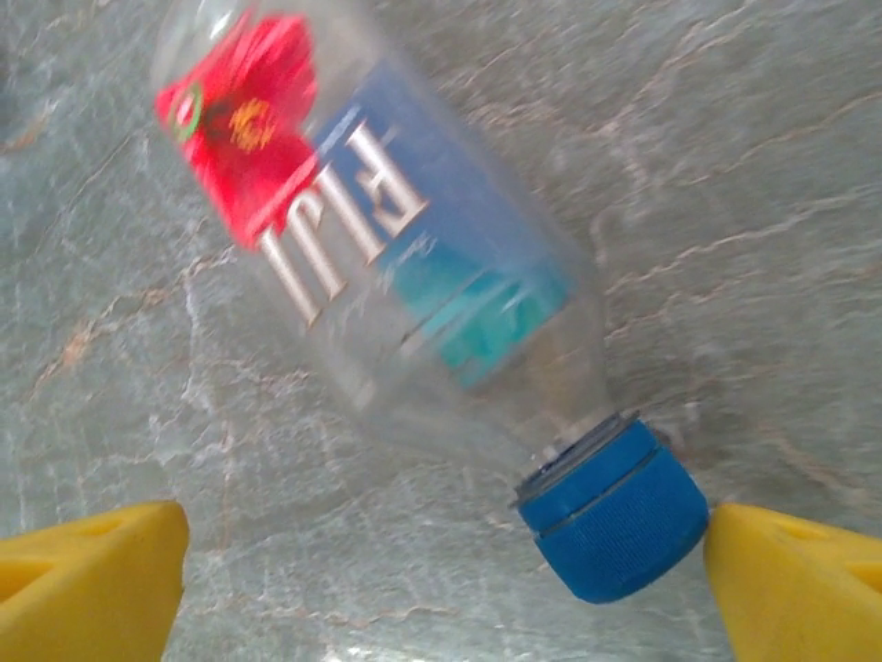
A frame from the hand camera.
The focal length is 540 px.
The distance between the lens and the Fiji bottle at <400, 276> is 0.095 m.
The gripper is lined up with the Fiji bottle at <400, 276> once it moves 0.008 m left and 0.039 m up.
